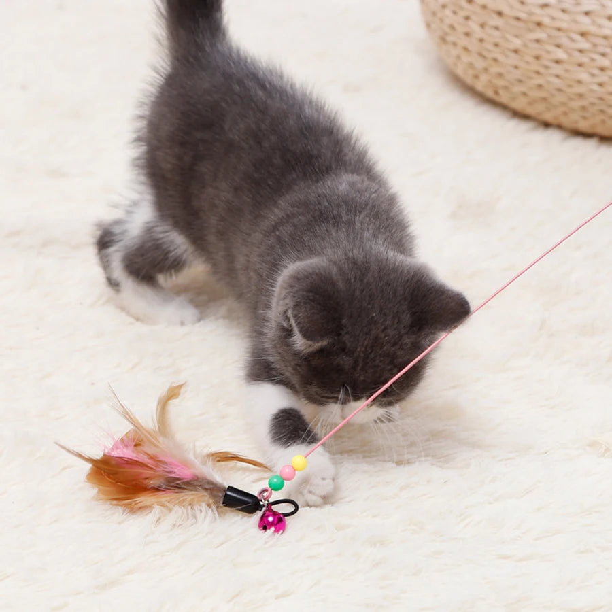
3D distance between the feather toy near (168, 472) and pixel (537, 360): 22.3 cm.
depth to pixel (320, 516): 55.0 cm.
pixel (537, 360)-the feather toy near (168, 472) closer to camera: The feather toy near (168, 472).
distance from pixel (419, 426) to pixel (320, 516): 9.5 cm.
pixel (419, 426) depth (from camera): 62.4 cm.
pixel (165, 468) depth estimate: 55.5 cm.
